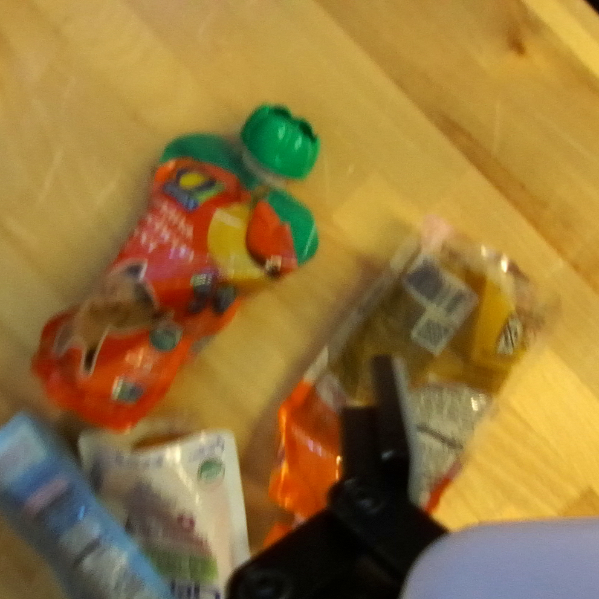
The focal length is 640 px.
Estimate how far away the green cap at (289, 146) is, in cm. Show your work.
Real span ~ 3.0 cm
Edges: (248, 119), (314, 163)
Span in the image = sqrt((314 - 248)**2 + (163 - 119)**2) = 79 px
Depth = focal length * real span / span in the image = 640 * 3.0 / 79 = 24.3 cm
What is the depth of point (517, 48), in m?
0.252
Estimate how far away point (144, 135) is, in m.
0.277
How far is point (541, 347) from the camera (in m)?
0.264
